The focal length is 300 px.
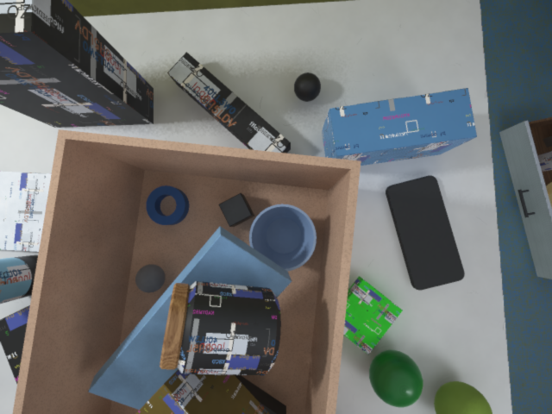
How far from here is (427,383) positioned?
0.434 m

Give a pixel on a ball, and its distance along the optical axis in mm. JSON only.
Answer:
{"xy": [396, 379], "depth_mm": 376}

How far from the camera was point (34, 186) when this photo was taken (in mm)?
467

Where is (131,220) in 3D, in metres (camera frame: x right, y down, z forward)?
(-0.212, 0.020, 0.447)

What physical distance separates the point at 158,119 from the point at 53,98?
0.135 meters

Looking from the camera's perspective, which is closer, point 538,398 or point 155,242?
point 155,242

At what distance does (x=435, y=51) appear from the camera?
1.525 feet

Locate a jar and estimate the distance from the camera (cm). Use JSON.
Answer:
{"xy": [222, 329], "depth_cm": 26.3}

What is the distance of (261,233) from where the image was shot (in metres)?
0.424

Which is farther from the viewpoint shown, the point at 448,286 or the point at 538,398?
the point at 538,398

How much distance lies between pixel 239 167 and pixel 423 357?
1.228 ft

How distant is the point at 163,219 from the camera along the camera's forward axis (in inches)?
17.48

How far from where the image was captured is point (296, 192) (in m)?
0.457

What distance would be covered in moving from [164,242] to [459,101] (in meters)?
0.440

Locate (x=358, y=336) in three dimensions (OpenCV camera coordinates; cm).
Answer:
(11.3, 17.8, 41.7)

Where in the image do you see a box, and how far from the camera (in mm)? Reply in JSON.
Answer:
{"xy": [227, 107], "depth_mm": 433}

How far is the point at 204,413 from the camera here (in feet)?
0.927

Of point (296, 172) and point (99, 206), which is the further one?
point (99, 206)

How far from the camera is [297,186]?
458mm

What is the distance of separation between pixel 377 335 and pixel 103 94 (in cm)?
47.0
